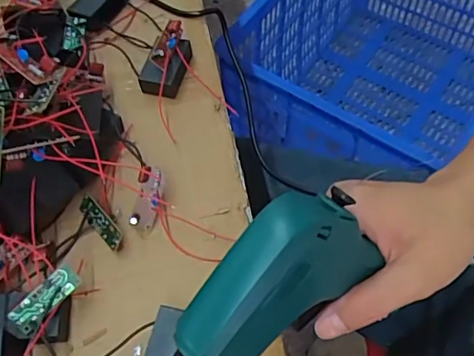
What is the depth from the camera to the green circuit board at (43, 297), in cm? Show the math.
Edge pixels: (72, 269), (12, 333)
Actual span across the view ≈ 5.2 cm
Span in the image = √((72 − 12)² + (333 − 269)²) = 88 px
Focal length ≈ 510 px
Depth = focal length × actual span / span in the image = 510 × 5.2 / 88 = 30.1 cm
